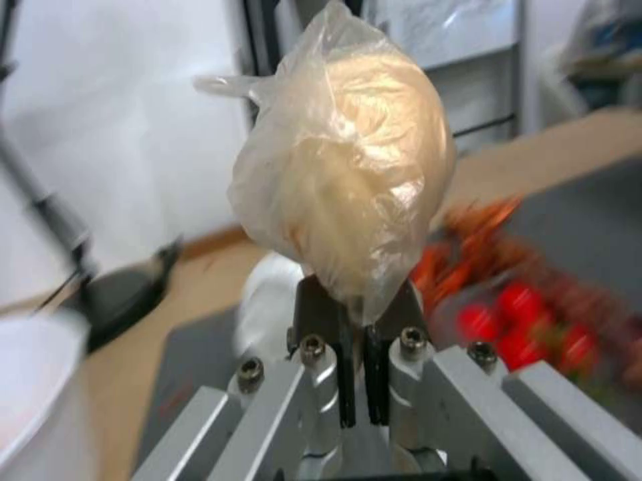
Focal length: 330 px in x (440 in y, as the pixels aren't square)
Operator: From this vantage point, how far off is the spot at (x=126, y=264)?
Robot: Close to 62.5 cm.
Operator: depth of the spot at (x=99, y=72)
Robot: I'd estimate 53.4 cm.
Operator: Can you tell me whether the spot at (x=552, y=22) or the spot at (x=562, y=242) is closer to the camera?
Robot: It's the spot at (x=562, y=242).
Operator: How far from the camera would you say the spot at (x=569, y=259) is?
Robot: 37.1 cm or so.
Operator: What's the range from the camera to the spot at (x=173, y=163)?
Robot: Looks like 56.3 cm.
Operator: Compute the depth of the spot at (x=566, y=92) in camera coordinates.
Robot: I'd estimate 182.2 cm.
